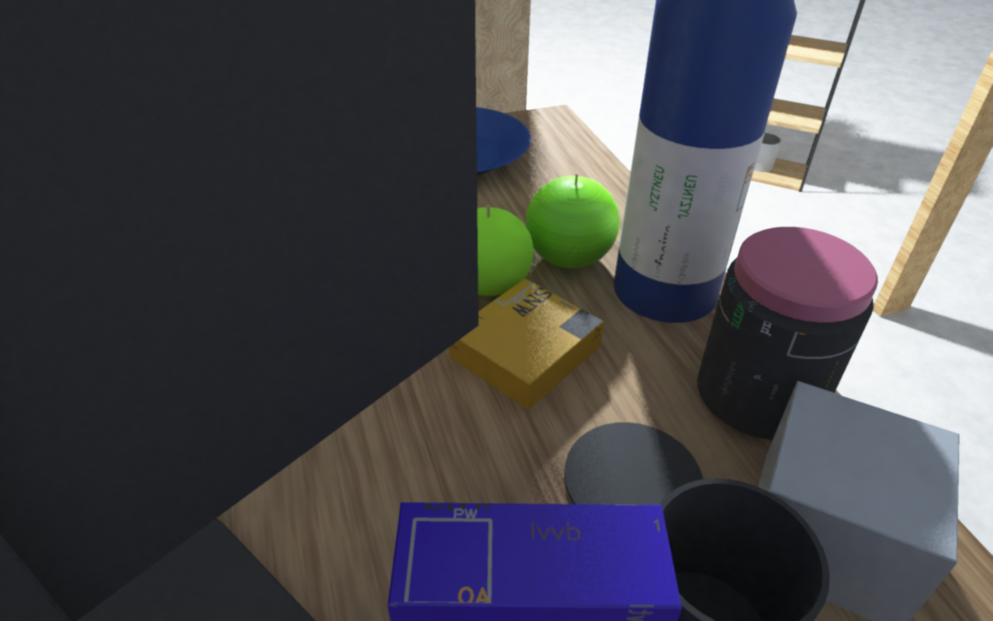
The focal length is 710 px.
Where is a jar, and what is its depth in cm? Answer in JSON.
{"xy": [783, 324], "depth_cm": 41.7}
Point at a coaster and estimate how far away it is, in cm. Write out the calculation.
Position in the image: (627, 466)
Opposite edges: (566, 462), (697, 464)
Apparent size = √((697 - 566)² + (464 - 462)²) = 131 px
True size ≈ 8.6 cm
Depth = focal length · true size / apparent size = 710 · 8.6 / 131 = 46.6 cm
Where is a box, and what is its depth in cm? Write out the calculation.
Position in the image: (870, 497)
Opposite edges: (831, 602), (893, 412)
Apparent size = √((893 - 831)² + (602 - 412)²) = 200 px
True size ≈ 11.2 cm
Depth = focal length · true size / apparent size = 710 · 11.2 / 200 = 39.8 cm
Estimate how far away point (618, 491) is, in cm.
44.5
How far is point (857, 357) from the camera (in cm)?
179.2
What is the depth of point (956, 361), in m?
1.784
